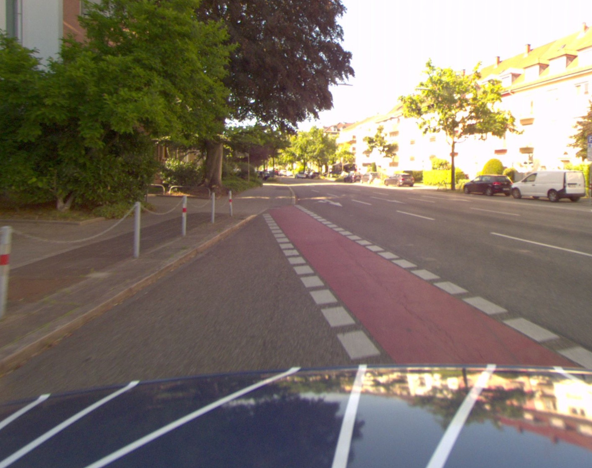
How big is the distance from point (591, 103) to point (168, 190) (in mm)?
28144

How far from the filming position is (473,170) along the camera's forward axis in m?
41.9

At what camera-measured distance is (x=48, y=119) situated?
29.1 feet

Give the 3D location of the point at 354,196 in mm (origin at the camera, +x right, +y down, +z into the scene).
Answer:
(3881, -2363, 23765)

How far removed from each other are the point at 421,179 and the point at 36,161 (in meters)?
44.6

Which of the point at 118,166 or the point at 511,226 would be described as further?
the point at 118,166

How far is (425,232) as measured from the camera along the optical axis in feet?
32.9

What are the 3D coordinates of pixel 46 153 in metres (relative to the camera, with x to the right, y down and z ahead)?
(-6.73, -2.32, 11.77)

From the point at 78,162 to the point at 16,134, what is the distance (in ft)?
4.64

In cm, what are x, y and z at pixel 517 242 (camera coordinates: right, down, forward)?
(511, 24, 810)

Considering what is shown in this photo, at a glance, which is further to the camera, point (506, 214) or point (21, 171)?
point (506, 214)

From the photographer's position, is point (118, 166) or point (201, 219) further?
point (201, 219)

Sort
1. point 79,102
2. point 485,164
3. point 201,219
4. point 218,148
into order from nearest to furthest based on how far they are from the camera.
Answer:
point 79,102 < point 201,219 < point 218,148 < point 485,164

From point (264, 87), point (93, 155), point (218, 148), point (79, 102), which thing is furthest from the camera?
point (218, 148)

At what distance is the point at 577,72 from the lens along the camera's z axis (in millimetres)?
27359

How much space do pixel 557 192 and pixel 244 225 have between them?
55.9 ft

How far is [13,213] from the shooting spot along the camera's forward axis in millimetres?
12579

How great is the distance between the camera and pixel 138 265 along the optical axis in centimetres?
712

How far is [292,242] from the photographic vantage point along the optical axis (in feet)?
30.5

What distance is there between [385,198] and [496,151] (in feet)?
86.6

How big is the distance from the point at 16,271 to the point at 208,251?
3027mm

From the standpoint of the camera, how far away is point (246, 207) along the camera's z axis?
17732 millimetres

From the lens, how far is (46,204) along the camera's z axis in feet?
37.4
